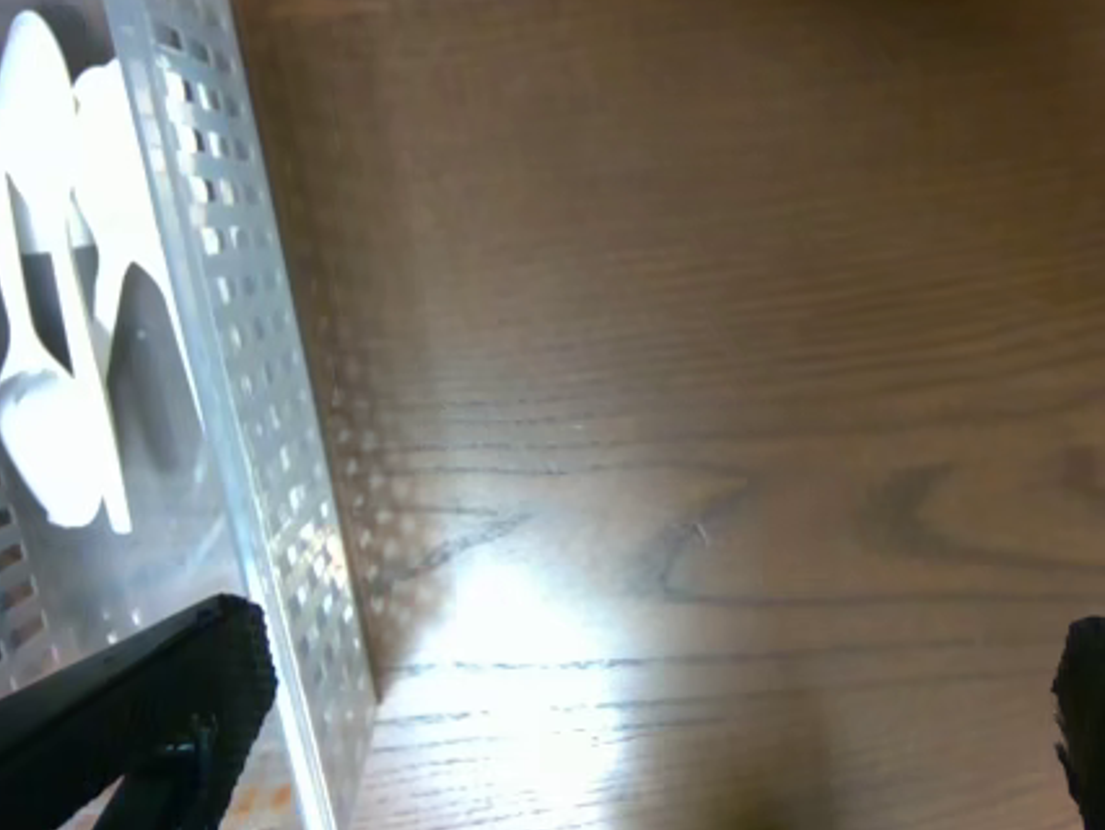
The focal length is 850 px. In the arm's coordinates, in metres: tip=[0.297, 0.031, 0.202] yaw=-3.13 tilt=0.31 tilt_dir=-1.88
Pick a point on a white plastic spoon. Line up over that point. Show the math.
White plastic spoon: pixel (37, 398)
Where the gripper would land: (598, 380)
Gap right in the image ≈ -0.186 m
Gap up in the image ≈ -0.002 m
Image right, in the arm's axes = (cos(yaw), sin(yaw)) = (cos(-3.13), sin(-3.13)) = (-1.000, -0.012)
Image up, in the arm's axes = (-sin(yaw), cos(yaw)) = (0.012, -1.000)
Move = gap right × image right + gap up × image up = -0.186 × (-1.000, -0.012) + (-0.002) × (0.012, -1.000) = (0.186, 0.004) m
Target = tip + move = (0.297, 0.031) + (0.186, 0.004) = (0.483, 0.035) m
Distance to move = √(0.186² + 0.004²) = 0.186 m
Lined up already (within 0.02 m)? 0.186 ≥ 0.02, so no
